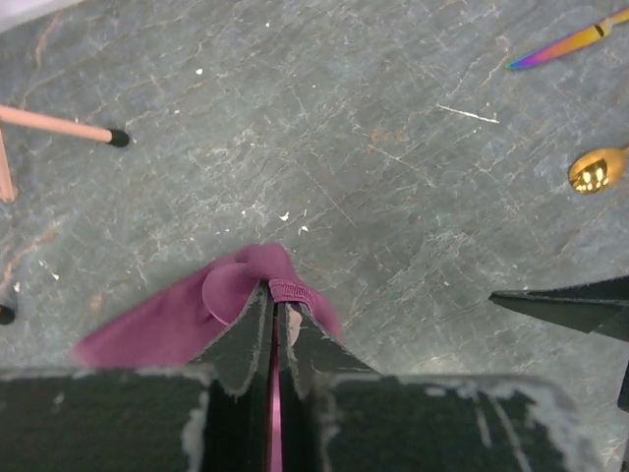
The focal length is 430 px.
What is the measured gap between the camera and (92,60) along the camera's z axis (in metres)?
0.494

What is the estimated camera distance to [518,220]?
46.2cm

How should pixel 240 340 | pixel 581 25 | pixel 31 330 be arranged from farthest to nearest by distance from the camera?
pixel 581 25 > pixel 31 330 > pixel 240 340

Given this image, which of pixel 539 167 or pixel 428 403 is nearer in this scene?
pixel 428 403

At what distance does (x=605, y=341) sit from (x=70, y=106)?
2.099ft

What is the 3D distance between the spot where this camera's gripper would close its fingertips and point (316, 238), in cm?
31.3

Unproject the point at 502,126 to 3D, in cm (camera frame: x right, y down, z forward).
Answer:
(20.4, -11.9, 47.8)

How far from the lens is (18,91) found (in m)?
0.489

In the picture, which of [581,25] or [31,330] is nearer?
[31,330]

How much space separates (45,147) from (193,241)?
0.708 ft

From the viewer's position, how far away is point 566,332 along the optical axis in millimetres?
445

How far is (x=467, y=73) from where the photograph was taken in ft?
1.599

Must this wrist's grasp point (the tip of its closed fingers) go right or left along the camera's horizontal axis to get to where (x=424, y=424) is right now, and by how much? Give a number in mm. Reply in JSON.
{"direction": "right", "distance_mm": 22}

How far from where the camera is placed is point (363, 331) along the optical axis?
445 mm

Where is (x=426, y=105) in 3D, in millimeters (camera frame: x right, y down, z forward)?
(123, -145, 482)

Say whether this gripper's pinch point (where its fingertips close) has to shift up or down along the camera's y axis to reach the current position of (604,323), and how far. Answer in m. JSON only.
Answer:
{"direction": "down", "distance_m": 0.028}

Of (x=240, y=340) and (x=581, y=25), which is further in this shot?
(x=581, y=25)

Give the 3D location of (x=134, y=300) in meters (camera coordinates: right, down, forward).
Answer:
(-0.198, 0.071, 0.451)

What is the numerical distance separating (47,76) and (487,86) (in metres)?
0.518

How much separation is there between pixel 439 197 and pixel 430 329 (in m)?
0.140

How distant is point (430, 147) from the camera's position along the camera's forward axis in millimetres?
475

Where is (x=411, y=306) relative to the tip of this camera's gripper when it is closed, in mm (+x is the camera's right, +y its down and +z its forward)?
(113, 54, 301)

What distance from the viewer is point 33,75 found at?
492mm

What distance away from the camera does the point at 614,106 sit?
48.1cm

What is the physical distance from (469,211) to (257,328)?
1.342 feet

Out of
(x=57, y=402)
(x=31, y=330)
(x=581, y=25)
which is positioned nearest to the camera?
(x=57, y=402)

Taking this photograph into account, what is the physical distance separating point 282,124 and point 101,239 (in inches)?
9.54
